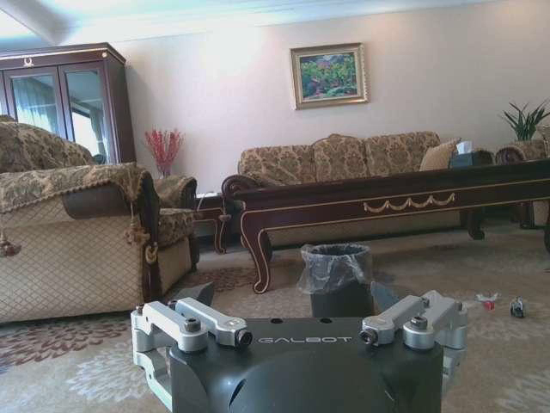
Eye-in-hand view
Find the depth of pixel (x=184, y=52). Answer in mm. 3663 mm.
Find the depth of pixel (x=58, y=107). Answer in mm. 3265 mm.
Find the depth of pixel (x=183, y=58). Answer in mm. 3668 mm.
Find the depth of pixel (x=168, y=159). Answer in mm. 3578 mm.
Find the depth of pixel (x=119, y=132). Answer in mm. 3346 mm.
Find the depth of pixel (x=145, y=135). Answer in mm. 3479 mm.
